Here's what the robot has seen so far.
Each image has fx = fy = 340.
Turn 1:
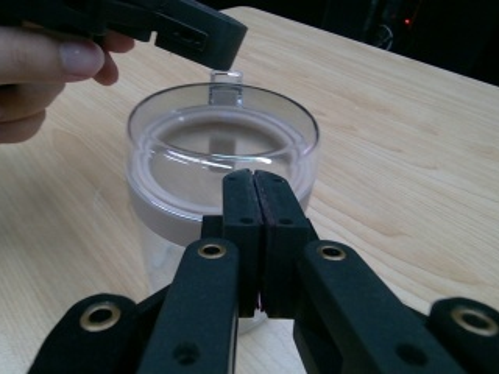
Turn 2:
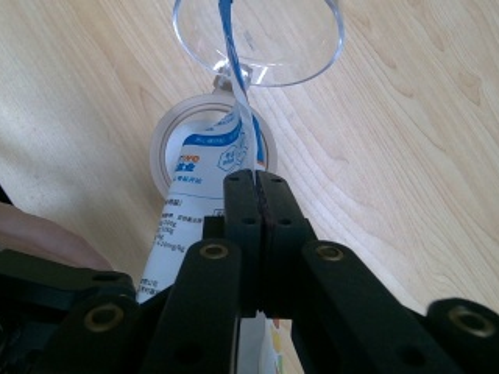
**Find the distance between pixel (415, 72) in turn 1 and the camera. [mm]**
466

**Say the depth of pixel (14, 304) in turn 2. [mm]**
109

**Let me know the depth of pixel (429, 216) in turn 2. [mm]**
345

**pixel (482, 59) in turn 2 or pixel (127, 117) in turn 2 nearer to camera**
pixel (127, 117) in turn 2

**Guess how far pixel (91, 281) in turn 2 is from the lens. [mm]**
122

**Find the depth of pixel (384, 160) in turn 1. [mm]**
308

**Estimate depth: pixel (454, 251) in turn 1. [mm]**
236

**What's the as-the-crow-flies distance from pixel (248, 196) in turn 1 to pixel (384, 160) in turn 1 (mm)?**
250

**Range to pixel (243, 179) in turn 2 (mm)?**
118

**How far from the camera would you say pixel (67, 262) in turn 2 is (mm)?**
157

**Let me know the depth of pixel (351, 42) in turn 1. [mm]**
536

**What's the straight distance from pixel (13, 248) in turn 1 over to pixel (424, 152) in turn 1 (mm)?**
341

